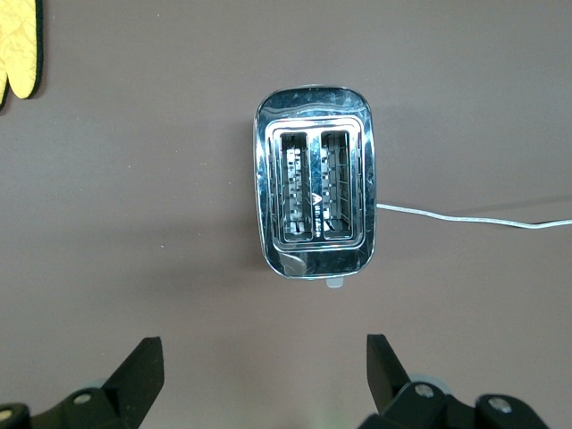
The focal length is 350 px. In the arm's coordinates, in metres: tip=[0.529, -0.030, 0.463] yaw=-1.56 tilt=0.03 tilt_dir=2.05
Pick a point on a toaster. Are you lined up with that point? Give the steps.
Toaster: pixel (315, 192)
Spot straight below the gripper: (282, 233)
Error right in the picture: about 0.043 m
Error up in the picture: about 0.053 m
Picture right, in the arm's axes = (cos(yaw), sin(yaw)) = (cos(-1.56), sin(-1.56)) = (0.011, -1.000)
Picture up, in the arm's axes = (-sin(yaw), cos(yaw)) = (1.000, 0.011)
Move = error right * picture right + error up * picture up = 0.043 * (0.011, -1.000) + 0.053 * (1.000, 0.011) = (0.053, -0.042) m
Target = tip + move = (0.529, -0.030) + (0.053, -0.042) = (0.582, -0.072) m
Distance to move = sqrt(0.053^2 + (-0.042)^2) = 0.068 m
Lined up (within 0.02 m)? 0.068 >= 0.02, so no
